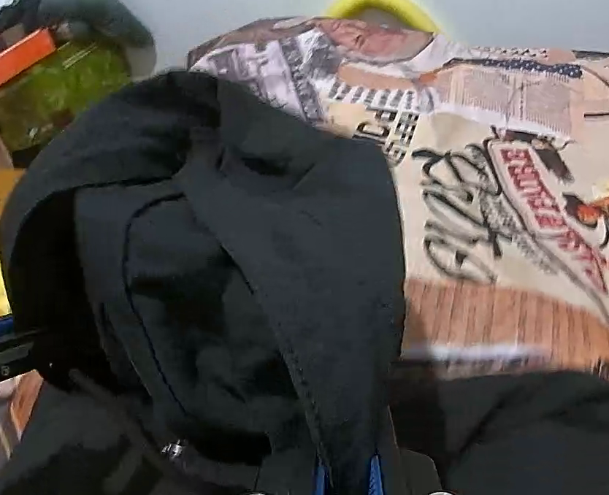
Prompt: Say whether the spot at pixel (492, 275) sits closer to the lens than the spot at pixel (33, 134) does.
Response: yes

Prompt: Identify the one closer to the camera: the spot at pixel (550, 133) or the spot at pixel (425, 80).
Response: the spot at pixel (550, 133)

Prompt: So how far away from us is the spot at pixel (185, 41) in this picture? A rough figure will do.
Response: 153 centimetres

